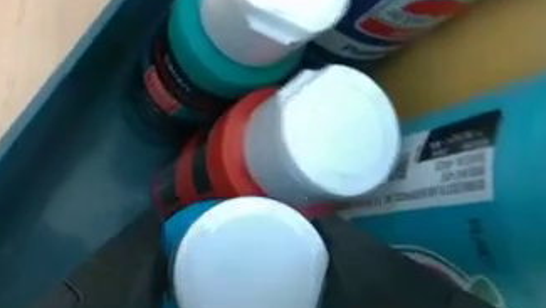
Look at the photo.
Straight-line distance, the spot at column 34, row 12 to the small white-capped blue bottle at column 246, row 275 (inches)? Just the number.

6

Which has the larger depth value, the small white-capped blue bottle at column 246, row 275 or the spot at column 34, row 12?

spot at column 34, row 12

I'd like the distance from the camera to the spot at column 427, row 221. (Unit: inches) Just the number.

4

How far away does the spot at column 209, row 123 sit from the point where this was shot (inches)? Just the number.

6

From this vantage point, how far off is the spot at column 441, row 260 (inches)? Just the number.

4

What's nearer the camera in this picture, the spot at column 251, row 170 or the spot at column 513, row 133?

spot at column 513, row 133

